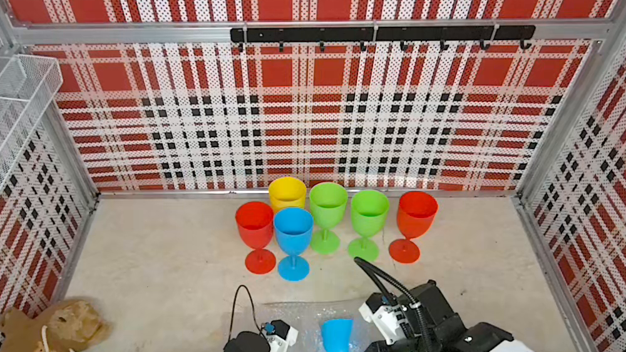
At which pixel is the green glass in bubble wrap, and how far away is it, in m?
(329, 197), 1.025 m
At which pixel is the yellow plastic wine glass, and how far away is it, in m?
(292, 191), 1.060 m
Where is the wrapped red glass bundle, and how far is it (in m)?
(255, 220), 0.963 m
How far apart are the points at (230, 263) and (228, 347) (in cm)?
43.7
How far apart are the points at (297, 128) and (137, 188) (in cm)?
48.5
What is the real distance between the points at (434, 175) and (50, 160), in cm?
98.5
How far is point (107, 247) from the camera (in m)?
1.155
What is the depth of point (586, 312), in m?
1.044
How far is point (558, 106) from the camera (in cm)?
107.2
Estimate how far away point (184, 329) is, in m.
0.988
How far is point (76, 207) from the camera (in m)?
1.224
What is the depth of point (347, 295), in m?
1.056
